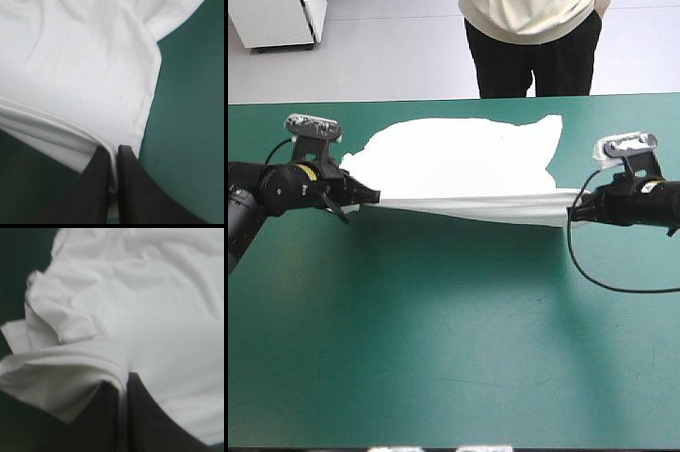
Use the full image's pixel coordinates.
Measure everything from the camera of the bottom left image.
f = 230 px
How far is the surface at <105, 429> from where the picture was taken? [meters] Approx. 0.071 m
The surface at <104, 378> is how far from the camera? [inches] Approx. 4.3 in
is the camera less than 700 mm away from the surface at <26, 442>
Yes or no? Yes
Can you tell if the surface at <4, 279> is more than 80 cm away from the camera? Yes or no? No
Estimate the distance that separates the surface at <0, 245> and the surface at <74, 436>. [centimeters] Approx. 38.6 cm
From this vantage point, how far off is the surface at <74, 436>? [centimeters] Approx. 6.7 cm
